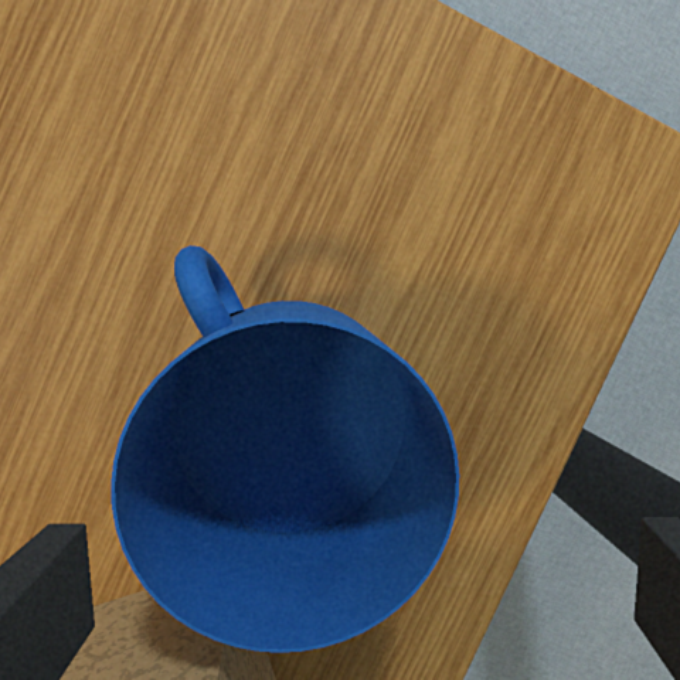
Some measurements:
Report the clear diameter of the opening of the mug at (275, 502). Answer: 9.6 cm
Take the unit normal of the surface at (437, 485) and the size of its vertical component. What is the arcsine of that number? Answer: 0°
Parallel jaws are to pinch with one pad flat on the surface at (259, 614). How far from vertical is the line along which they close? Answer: 90°
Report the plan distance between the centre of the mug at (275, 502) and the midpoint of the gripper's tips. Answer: 1.5 cm
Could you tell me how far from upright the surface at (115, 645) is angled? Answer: 0°
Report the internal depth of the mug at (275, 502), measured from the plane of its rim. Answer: 8.3 cm
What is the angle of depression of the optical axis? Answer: 82°
